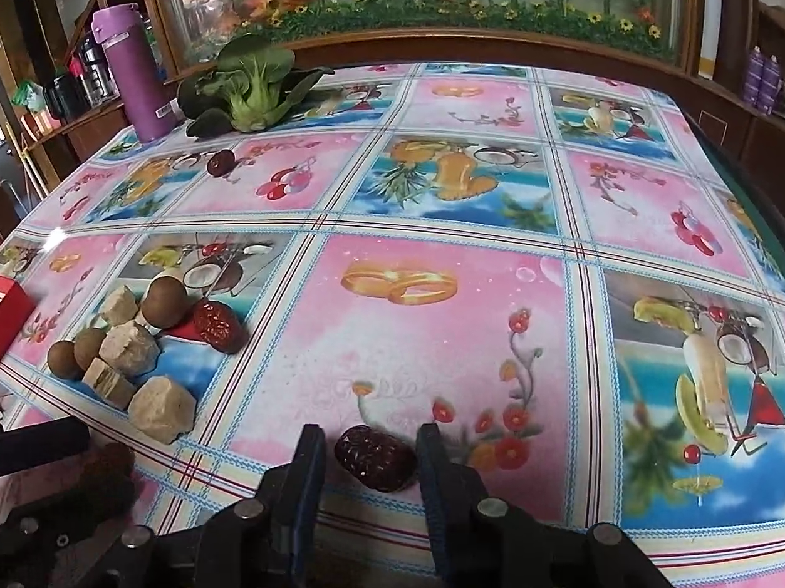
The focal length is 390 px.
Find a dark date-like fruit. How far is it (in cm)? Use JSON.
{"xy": [373, 455], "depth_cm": 11.5}
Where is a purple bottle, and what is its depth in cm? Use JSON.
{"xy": [129, 46], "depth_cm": 31.5}
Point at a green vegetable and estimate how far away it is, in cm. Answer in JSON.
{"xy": [250, 91], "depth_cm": 31.0}
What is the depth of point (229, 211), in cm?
24.2
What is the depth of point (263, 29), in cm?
95.4
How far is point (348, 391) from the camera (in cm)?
14.6
